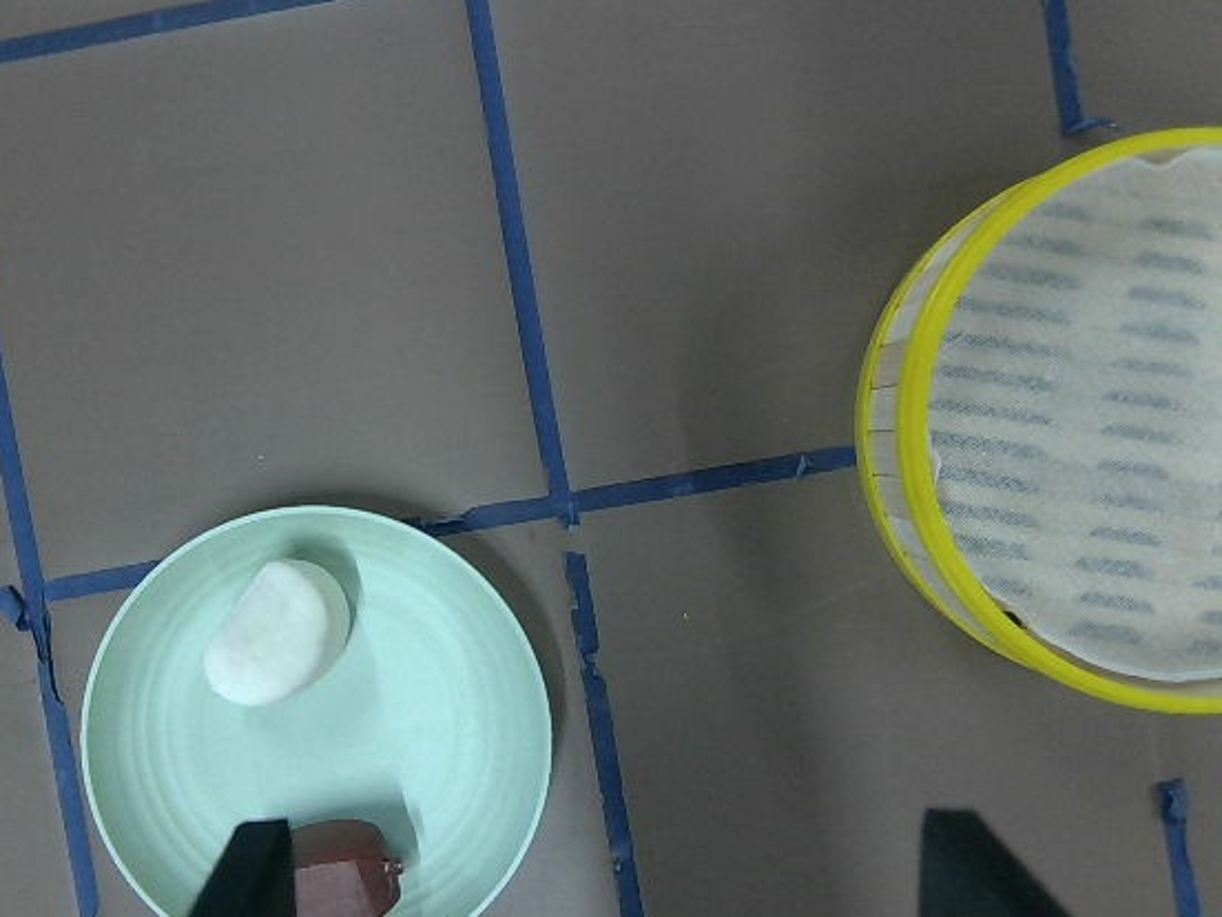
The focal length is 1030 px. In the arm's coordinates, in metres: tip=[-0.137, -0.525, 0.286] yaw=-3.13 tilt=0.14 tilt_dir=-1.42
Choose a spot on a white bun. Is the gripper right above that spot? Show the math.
White bun: at (275, 630)
Going straight down, the gripper lands at: (567, 621)
Error right in the image ≈ -0.119 m
Error up in the image ≈ 0.003 m
Image right, in the arm's axes = (cos(yaw), sin(yaw)) = (cos(-3.13), sin(-3.13)) = (-1.000, -0.012)
Image up, in the arm's axes = (-sin(yaw), cos(yaw)) = (0.012, -1.000)
Move = error right × image right + error up × image up = -0.119 × (-1.000, -0.012) + 0.003 × (0.012, -1.000) = (0.119, -0.002) m
Target = tip + move = (-0.137, -0.525) + (0.119, -0.002) = (-0.018, -0.527) m
Length of the move = √(0.119² + (-0.002)²) = 0.119 m
Lined up (within 0.02 m)? 0.119 ≥ 0.02, so no
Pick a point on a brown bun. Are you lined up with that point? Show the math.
Brown bun: at (339, 889)
Going straight down, the gripper lands at: (567, 621)
Error right in the image ≈ -0.095 m
Error up in the image ≈ -0.103 m
Image right, in the arm's axes = (cos(yaw), sin(yaw)) = (cos(-3.13), sin(-3.13)) = (-1.000, -0.012)
Image up, in the arm's axes = (-sin(yaw), cos(yaw)) = (0.012, -1.000)
Move = error right × image right + error up × image up = -0.095 × (-1.000, -0.012) + (-0.103) × (0.012, -1.000) = (0.094, 0.104) m
Target = tip + move = (-0.137, -0.525) + (0.094, 0.104) = (-0.043, -0.421) m
Length of the move = √(0.094² + 0.104²) = 0.140 m
Lined up (within 0.02 m)? 0.140 ≥ 0.02, so no
